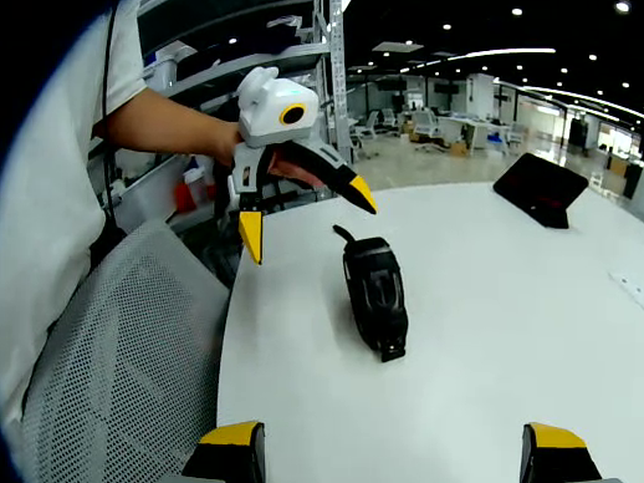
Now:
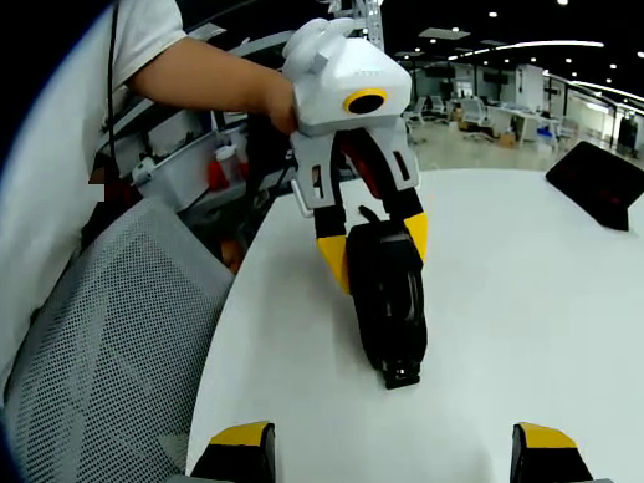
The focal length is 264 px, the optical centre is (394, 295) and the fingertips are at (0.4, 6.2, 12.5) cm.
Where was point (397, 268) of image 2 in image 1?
[383, 271]
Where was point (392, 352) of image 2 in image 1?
[386, 335]
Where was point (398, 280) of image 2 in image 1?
[385, 280]
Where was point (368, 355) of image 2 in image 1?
[366, 341]
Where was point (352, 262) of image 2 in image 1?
[351, 269]
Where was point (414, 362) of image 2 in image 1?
[400, 339]
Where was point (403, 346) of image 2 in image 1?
[394, 329]
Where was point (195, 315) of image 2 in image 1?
[202, 327]
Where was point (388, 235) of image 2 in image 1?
[371, 249]
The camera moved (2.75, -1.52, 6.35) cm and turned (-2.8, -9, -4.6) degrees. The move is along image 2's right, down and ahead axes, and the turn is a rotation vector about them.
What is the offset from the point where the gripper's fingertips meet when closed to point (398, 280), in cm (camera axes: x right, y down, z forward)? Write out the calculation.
In image 1: (385, 280)
Lens distortion: small
Corrected for the turn = (385, 280) rotated by (2.8, 9, 4.6) degrees = (428, 268)
Parallax in x = 428 - 398 = 30 px
Pixels from centre = 428 - 394 = 34 px
Depth = (focal length * move right - pixels from centre * move ahead) / parallax = (264 * 2.75 - 34 * 6.35) / 30 = (726 - 215.9) / 30 = 510.1 / 30 = 17.0 cm
Right of the camera = (x - centre x) * depth / focal length = (398 - 394) * 17.0 / 264 = 0.3 cm
Down from the camera = (y - centre y) * depth / focal length = (280 - 295) * 17.0 / 264 = -1.0 cm
From the fingertips = (right, down, depth) - fingertips = (0.3, -1.0, 17.0) - (0.4, 6.2, 12.5) = (-0.1, -7.2, 4.5) cm
Would closing now pinch that exact spot? no
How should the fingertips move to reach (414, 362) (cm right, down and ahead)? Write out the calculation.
In image 1: (400, 339)
Lens distortion: small
Corrected for the turn = (400, 339) rotated by (2.8, 9, 4.6) degrees = (439, 328)
Parallax in y = 328 - 362 = -34 px
Pixels from centre = 328 - 295 = 33 px
Depth = (focal length * move down - pixels from centre * move ahead) / parallax = (264 * (-1.52) - 33 * 6.35) / (-34) = (-401.28 - 209.55) / (-34) = -610.83 / (-34) = 18.0 cm
Right of the camera = (x - centre x) * depth / focal length = (414 - 394) * 18.0 / 264 = 1.4 cm
Down from the camera = (y - centre y) * depth / focal length = (362 - 295) * 18.0 / 264 = 4.6 cm
From the fingertips = (right, down, depth) - fingertips = (1.4, 4.6, 18.0) - (0.4, 6.2, 12.5) = (1.0, -1.6, 5.5) cm
Would closing now pinch that exact spot? no
